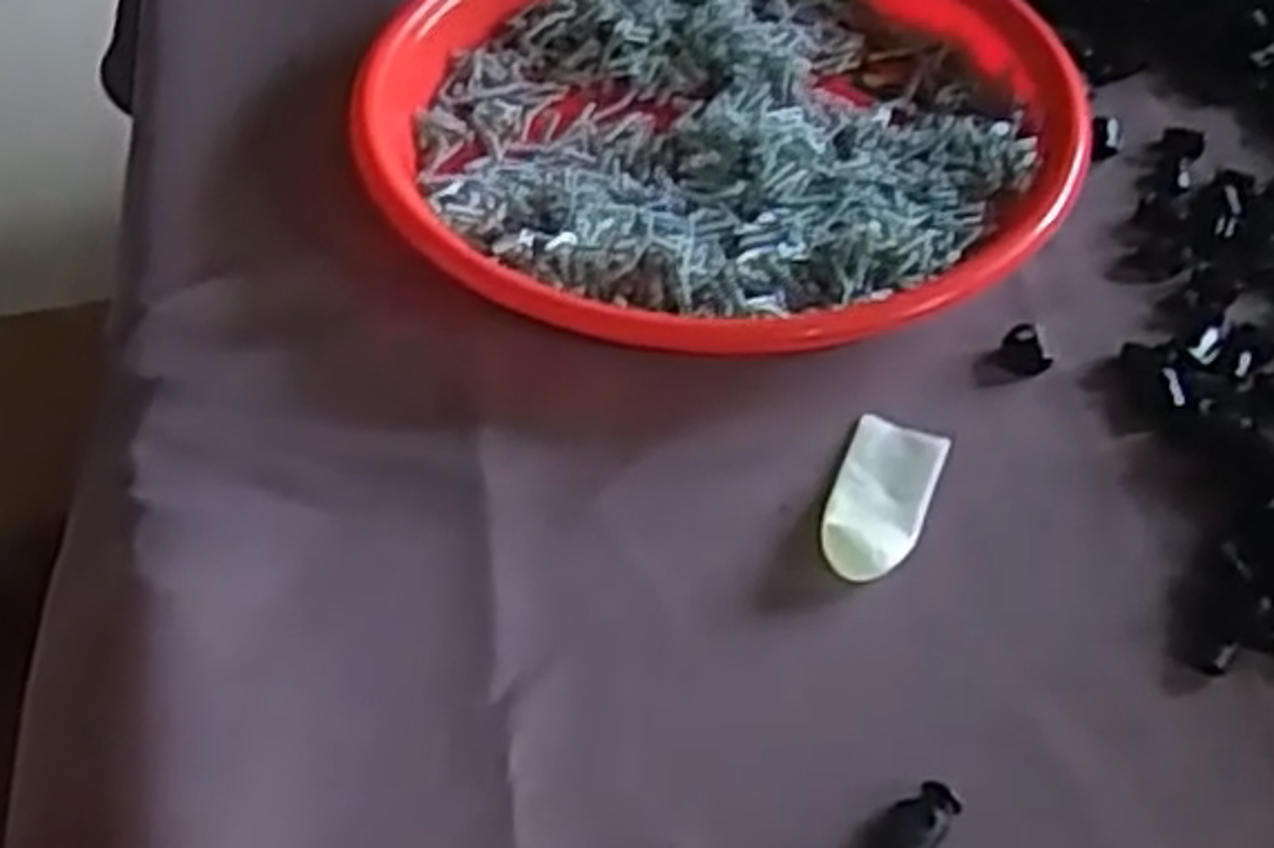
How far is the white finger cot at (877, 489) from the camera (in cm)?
40.1
